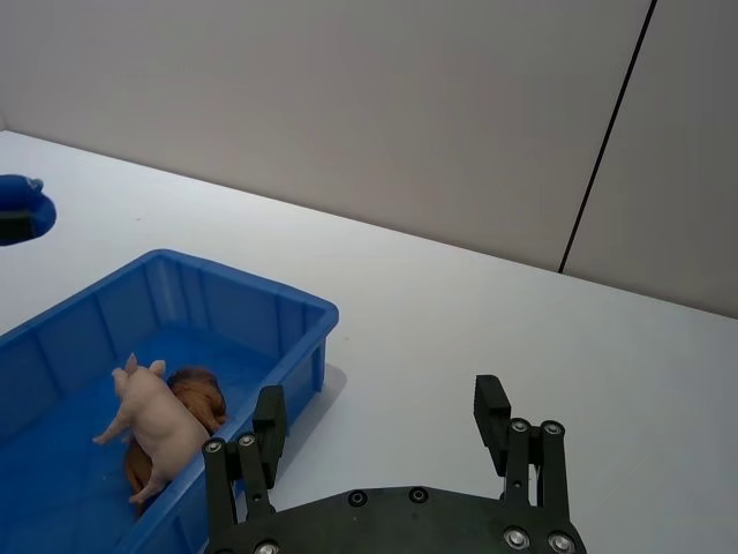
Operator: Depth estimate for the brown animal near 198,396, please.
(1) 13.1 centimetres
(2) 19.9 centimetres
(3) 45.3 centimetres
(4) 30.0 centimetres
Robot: (4)
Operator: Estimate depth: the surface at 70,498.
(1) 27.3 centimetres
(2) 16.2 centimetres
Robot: (1)
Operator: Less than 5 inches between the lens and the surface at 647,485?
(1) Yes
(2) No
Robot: (2)
